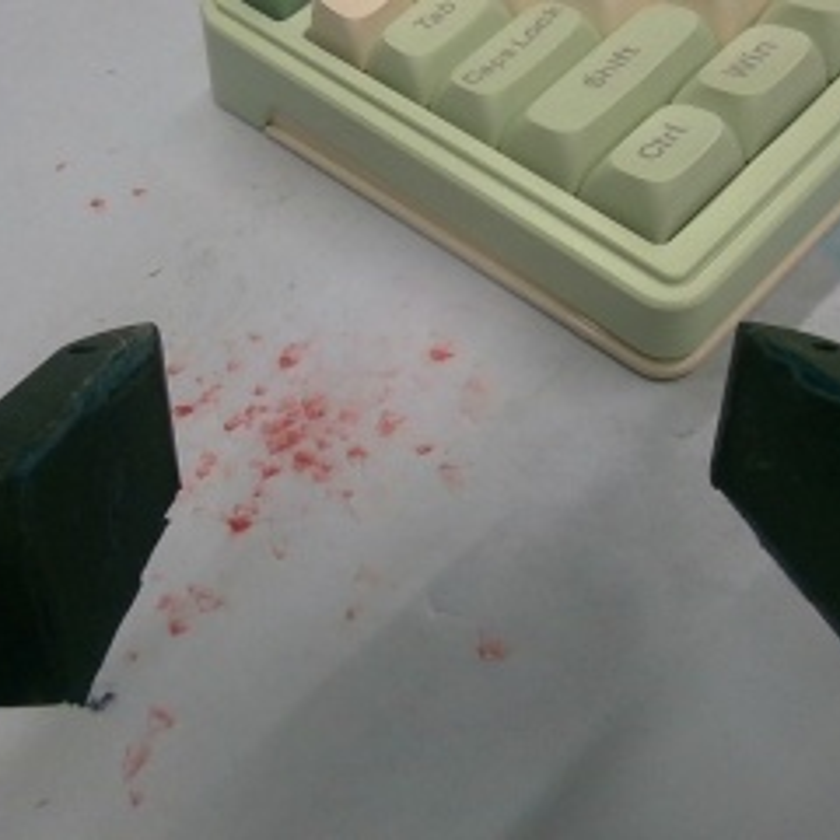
(1) Before the grasp: does the Ctrl key @ (666,169) fit within a 50 millimeters grip aperture? Yes or no?
Solution: yes
